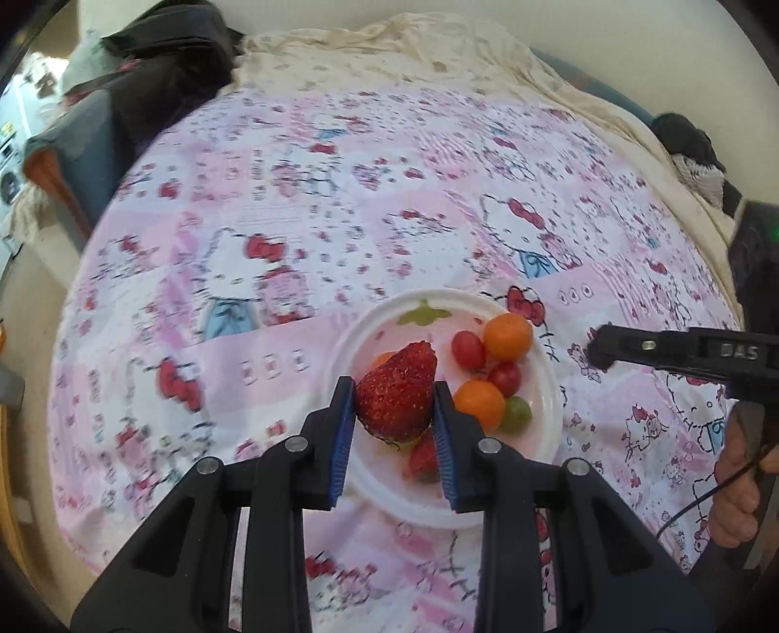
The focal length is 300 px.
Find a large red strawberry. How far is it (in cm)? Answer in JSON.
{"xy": [397, 390], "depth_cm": 10.3}
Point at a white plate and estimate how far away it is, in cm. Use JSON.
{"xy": [370, 487], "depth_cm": 17.6}
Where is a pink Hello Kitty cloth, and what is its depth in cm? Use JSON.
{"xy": [341, 219], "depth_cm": 31.7}
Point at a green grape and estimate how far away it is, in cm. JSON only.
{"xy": [517, 414], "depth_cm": 21.4}
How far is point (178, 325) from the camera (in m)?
0.207
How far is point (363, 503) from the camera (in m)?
0.178
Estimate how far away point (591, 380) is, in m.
0.254
